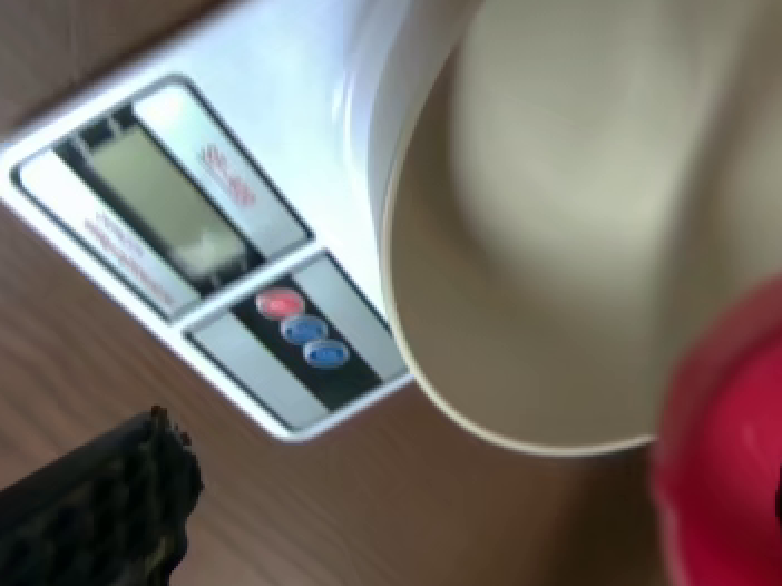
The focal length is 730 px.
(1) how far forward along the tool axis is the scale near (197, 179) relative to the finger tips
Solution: 0.122 m.
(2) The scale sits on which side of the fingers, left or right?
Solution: Left.
